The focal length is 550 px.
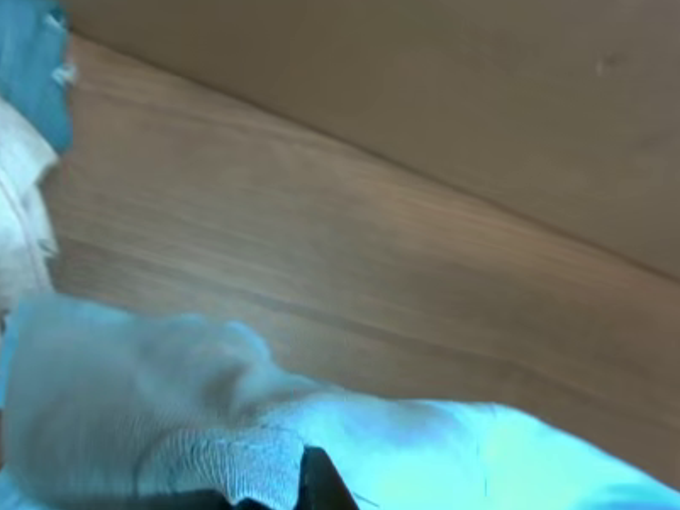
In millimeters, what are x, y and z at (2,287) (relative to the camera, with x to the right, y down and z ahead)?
(-209, 20, 321)

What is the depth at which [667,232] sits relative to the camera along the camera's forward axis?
1.952 feet

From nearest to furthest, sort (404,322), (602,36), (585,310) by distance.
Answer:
(602,36)
(404,322)
(585,310)

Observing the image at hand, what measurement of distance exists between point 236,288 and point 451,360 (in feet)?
0.711

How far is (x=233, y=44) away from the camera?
1.372 feet

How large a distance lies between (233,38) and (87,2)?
0.360 ft

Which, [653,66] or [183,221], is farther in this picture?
[183,221]

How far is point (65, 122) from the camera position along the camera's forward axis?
15.80 inches

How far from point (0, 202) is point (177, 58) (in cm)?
19.2

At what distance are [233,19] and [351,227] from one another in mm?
204

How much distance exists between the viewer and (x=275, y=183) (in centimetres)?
48.5

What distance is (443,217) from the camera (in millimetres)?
559

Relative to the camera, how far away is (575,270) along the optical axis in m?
0.624

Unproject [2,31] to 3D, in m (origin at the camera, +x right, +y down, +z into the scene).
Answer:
(-0.239, -0.159, 0.372)

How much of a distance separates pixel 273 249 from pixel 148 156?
128 mm

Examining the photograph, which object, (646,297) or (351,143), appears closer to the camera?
(351,143)

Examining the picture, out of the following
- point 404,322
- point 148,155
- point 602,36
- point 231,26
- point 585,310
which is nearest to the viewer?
point 602,36

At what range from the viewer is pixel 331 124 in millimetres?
498

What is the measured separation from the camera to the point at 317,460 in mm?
83

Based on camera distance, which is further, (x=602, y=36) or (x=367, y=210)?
(x=367, y=210)

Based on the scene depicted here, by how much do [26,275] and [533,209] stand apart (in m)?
0.475

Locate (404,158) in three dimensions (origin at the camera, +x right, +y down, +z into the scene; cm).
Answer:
(5.9, -9.1, 53.2)

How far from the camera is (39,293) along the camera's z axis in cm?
33.7
